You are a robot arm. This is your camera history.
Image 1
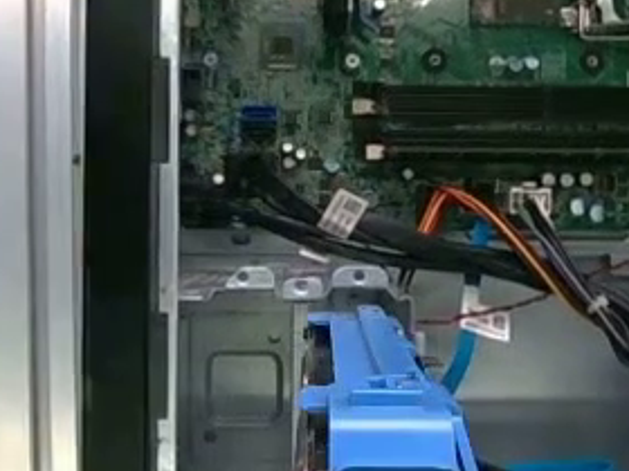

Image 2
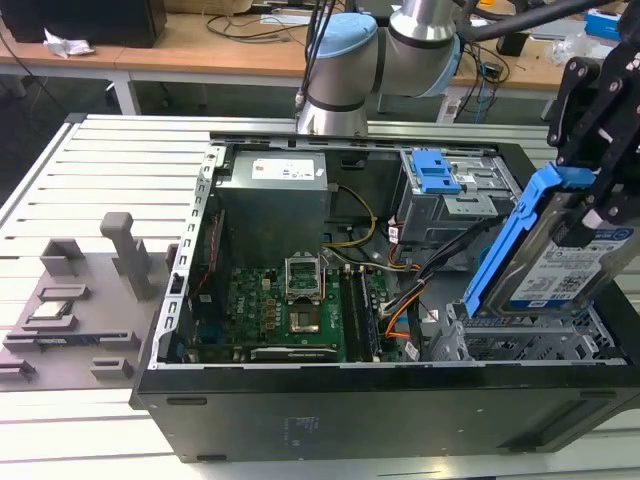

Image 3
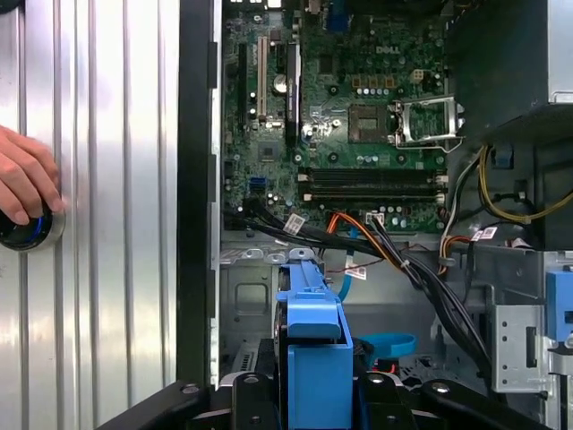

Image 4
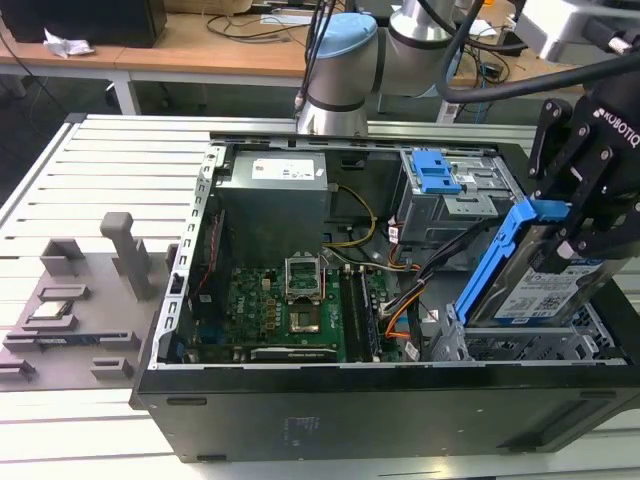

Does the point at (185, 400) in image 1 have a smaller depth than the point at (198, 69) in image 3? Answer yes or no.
no
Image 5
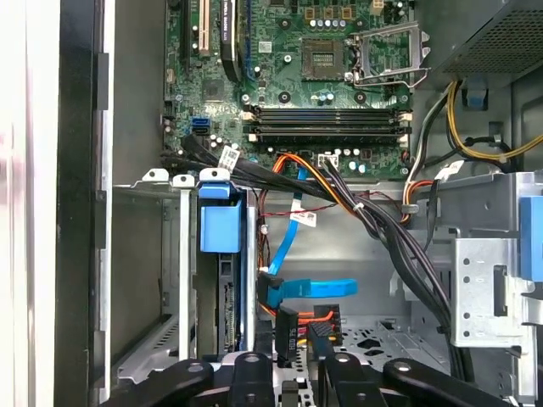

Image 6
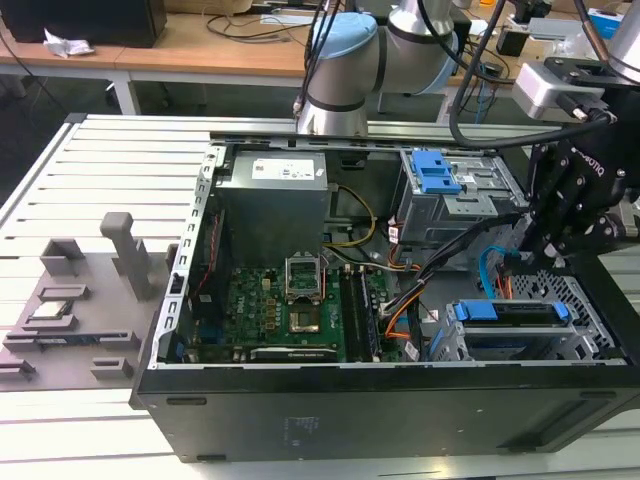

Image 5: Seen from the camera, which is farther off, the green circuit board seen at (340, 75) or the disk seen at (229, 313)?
green circuit board
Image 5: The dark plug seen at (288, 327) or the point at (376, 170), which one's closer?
dark plug seen at (288, 327)
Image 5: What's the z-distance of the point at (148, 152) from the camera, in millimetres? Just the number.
291
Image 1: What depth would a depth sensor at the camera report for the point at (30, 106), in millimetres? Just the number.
438
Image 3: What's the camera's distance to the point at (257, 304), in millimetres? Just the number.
402
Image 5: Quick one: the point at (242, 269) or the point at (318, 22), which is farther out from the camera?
point at (318, 22)
